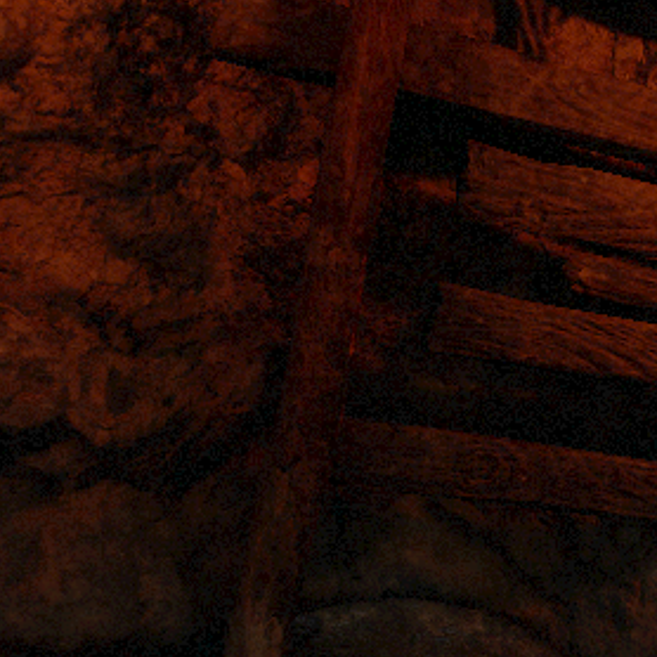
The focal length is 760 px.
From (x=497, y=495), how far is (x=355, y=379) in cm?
82

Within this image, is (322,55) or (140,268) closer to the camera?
(322,55)

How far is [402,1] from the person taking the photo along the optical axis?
2238 millimetres

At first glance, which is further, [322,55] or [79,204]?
[79,204]

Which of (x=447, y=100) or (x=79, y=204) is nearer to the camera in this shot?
(x=447, y=100)

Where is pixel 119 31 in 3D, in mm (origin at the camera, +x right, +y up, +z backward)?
(-689, 1029, -2853)

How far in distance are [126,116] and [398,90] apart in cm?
103

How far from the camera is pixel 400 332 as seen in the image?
3.18 metres

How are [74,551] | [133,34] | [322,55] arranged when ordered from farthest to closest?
[74,551] → [133,34] → [322,55]

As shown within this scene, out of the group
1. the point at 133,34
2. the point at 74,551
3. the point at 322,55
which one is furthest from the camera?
the point at 74,551

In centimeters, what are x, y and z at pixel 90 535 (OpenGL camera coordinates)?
(-86, -79, -309)

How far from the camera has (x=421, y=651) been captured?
313 cm

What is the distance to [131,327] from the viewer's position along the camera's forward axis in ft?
10.0

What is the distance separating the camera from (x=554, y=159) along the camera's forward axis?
291 cm

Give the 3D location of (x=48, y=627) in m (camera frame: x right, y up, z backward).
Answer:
(-0.99, -1.11, -3.03)

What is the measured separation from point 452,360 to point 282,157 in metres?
1.09

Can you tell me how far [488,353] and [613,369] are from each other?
0.48 m

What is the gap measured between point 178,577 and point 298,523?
0.77 metres

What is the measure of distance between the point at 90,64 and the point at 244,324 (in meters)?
1.05

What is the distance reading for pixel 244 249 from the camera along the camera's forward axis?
300 cm

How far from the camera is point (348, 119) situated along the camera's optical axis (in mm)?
2326

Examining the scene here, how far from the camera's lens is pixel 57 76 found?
9.41 feet

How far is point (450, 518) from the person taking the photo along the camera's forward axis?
338 cm
